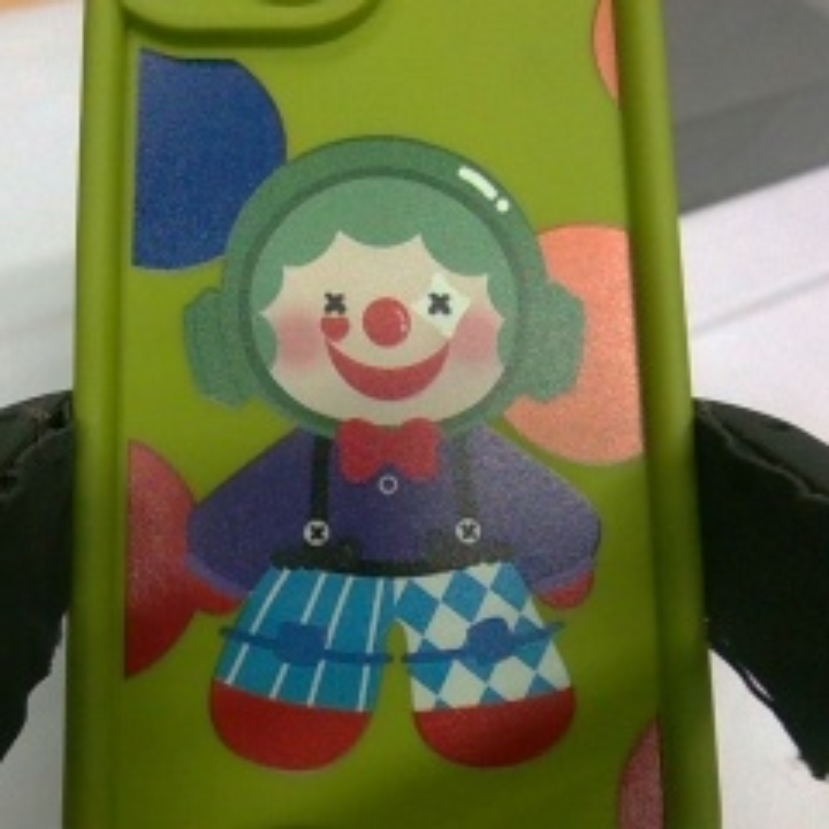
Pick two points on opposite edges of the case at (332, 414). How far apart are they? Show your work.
Real size ~ 6.8 cm
Edge pixels: (77, 414), (689, 414)
Apparent size = 689 - 77 = 612 px
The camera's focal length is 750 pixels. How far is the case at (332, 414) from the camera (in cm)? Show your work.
Distance from the camera = focal length * real size / apparent size = 750 * 6.8 / 612 = 8.3 cm
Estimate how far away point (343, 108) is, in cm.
8.9
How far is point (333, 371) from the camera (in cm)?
8.5
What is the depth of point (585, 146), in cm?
8.8
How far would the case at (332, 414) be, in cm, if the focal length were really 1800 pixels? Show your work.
Distance from the camera = focal length * real size / apparent size = 1800 * 6.8 / 612 = 20.0 cm
